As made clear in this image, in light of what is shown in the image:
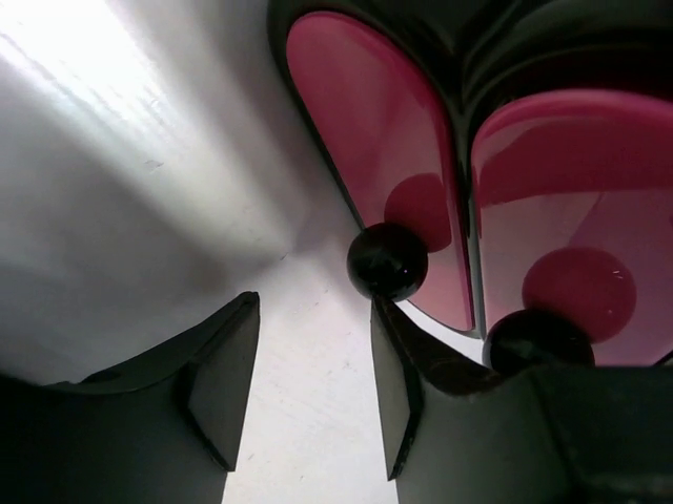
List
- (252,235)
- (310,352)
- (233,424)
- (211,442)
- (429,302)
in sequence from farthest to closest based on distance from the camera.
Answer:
(310,352) > (429,302) > (252,235) > (233,424) > (211,442)

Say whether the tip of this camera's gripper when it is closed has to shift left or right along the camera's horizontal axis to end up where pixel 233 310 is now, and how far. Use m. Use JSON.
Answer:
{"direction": "left", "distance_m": 0.023}

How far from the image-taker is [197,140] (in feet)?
0.38

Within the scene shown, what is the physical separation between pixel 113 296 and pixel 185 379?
54 mm

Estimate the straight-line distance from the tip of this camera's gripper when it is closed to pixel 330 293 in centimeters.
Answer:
5.9

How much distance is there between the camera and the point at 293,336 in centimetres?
20.0

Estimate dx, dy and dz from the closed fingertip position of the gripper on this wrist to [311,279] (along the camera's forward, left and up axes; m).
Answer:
(0.040, 0.002, 0.006)

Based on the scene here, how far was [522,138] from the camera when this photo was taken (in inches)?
2.76

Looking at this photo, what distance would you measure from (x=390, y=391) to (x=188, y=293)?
7.6cm

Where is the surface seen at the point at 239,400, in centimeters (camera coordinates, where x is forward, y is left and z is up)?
(11.8, 2.6, -4.2)

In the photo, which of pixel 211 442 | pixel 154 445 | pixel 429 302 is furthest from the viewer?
pixel 429 302

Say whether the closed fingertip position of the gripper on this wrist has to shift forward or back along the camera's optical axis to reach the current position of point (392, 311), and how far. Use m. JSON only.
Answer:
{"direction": "back", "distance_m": 0.028}

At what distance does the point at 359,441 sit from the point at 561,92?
0.35 metres

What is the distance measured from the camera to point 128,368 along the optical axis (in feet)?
0.26

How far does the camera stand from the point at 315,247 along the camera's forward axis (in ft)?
0.59

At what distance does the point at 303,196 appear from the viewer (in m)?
0.16

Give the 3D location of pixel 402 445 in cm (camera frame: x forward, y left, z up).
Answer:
(8.5, -1.5, -3.9)

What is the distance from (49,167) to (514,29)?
0.10 meters

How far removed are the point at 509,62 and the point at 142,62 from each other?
3.13 inches

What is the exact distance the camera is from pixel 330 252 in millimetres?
191

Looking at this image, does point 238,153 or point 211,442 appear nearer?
point 211,442

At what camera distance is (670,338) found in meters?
0.09

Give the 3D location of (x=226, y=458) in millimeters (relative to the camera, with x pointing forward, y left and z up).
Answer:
(105, 26, -52)

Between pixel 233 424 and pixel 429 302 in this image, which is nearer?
pixel 233 424

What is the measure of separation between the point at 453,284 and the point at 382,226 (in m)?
0.03

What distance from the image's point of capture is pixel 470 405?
0.04m

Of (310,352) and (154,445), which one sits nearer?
(154,445)
